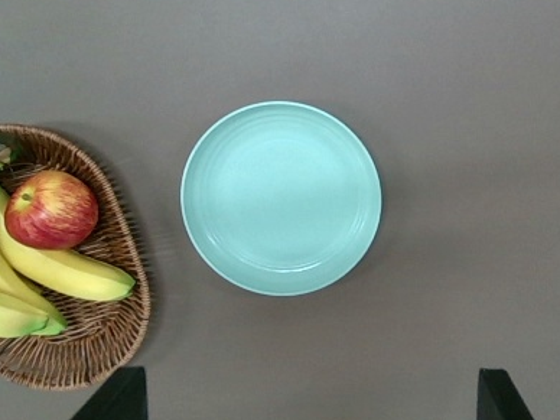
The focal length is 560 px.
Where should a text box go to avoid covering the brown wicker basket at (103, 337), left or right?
right
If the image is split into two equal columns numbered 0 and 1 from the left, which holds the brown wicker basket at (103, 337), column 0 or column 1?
column 0
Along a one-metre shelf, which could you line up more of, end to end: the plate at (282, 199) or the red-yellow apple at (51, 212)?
the red-yellow apple
